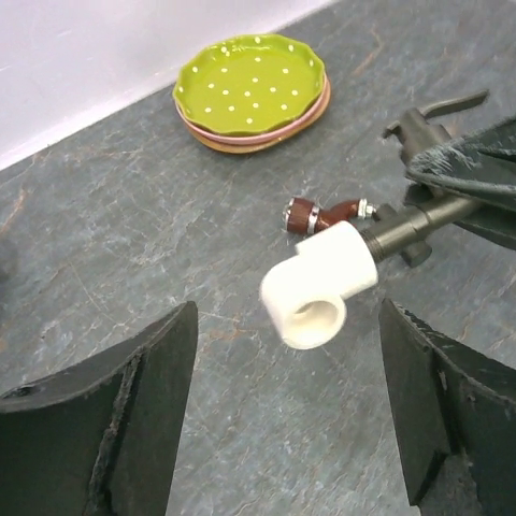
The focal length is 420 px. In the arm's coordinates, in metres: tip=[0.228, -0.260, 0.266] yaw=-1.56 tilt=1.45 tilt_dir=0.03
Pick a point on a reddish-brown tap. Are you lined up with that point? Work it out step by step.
Reddish-brown tap: at (303, 217)
Going straight down, the gripper lands at: (325, 439)
Gap right in the picture ≈ -0.013 m
Gap up in the picture ≈ 0.210 m
Picture right, in the arm's axes = (cos(yaw), sin(yaw)) = (cos(-1.56), sin(-1.56)) = (0.011, -1.000)
Picture up, in the arm's axes = (-sin(yaw), cos(yaw)) = (1.000, 0.011)
Move = gap right × picture right + gap up × picture up = -0.013 × (0.011, -1.000) + 0.210 × (1.000, 0.011) = (0.210, 0.015) m
New position = tip + move = (0.228, -0.260) + (0.210, 0.015) = (0.438, -0.245) m
Distance to move = √(0.210² + 0.015²) = 0.211 m
Lined up (within 0.02 m)? 0.211 ≥ 0.02, so no
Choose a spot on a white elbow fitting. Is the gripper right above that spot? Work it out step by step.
White elbow fitting: at (305, 289)
Going straight down, the gripper lands at: (325, 439)
Gap right in the picture ≈ 0.002 m
Gap up in the picture ≈ 0.027 m
Picture right, in the arm's axes = (cos(yaw), sin(yaw)) = (cos(-1.56), sin(-1.56)) = (0.011, -1.000)
Picture up, in the arm's axes = (-sin(yaw), cos(yaw)) = (1.000, 0.011)
Move = gap right × picture right + gap up × picture up = 0.002 × (0.011, -1.000) + 0.027 × (1.000, 0.011) = (0.027, -0.002) m
New position = tip + move = (0.228, -0.260) + (0.027, -0.002) = (0.255, -0.262) m
Distance to move = √(0.027² + (-0.002)²) = 0.027 m
Lined up (within 0.02 m)? 0.027 ≥ 0.02, so no
